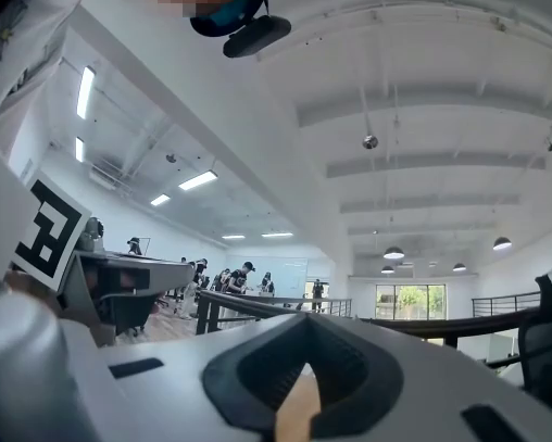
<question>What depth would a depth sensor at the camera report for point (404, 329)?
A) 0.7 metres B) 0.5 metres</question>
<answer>B)</answer>
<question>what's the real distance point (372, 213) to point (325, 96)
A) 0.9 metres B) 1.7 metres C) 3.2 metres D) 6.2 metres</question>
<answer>C)</answer>
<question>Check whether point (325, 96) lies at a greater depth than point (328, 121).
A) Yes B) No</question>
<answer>B)</answer>
